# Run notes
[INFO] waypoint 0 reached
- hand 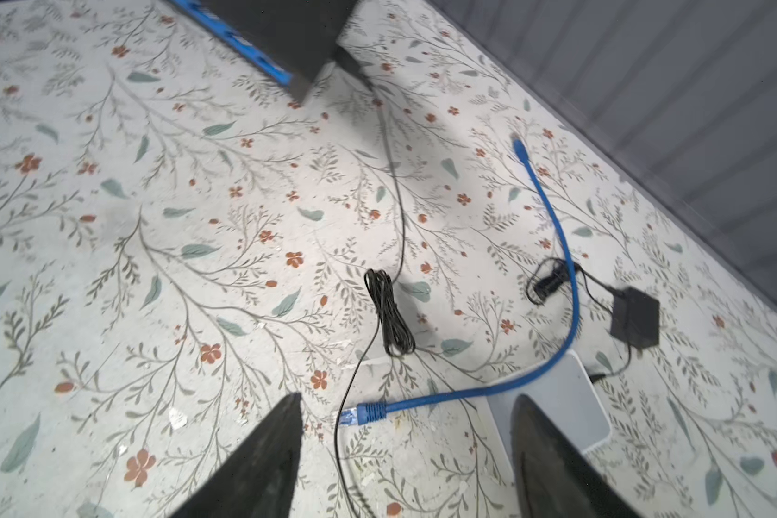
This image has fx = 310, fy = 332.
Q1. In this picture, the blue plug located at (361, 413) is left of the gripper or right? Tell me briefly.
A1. left

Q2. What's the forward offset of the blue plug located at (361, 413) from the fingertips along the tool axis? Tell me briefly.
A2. Something like 9.5 cm.

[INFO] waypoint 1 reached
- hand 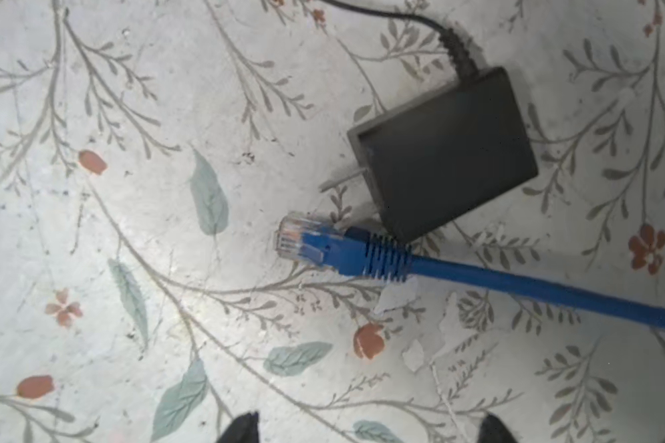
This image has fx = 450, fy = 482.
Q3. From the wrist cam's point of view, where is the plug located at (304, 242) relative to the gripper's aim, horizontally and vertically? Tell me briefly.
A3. 1.9 cm to the left and 0.7 cm up.

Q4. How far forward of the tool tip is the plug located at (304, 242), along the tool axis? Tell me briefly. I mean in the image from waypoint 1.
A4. Roughly 5.9 cm.

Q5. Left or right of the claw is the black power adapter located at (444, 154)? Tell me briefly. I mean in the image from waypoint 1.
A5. Going by the photo, right.

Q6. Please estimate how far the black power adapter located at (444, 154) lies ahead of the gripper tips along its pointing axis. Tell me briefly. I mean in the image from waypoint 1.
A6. About 6.1 cm, forward only.

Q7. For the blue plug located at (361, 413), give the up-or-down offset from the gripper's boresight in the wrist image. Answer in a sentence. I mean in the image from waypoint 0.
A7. The blue plug located at (361, 413) is 13.7 cm down.

